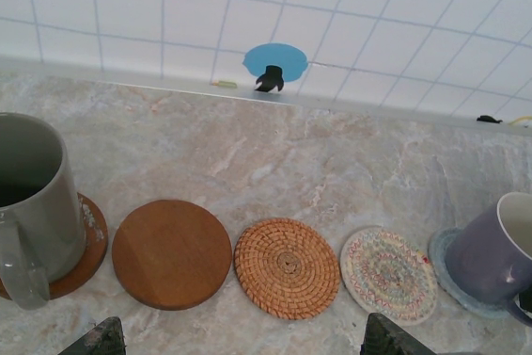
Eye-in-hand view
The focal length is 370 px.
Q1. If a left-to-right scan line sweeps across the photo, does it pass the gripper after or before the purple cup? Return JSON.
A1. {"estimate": "before"}

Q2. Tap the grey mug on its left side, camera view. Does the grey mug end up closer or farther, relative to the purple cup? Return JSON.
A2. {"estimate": "closer"}

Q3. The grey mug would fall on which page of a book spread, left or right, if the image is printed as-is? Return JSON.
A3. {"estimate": "left"}

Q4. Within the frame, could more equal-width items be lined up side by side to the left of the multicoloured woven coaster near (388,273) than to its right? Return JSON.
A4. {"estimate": "yes"}

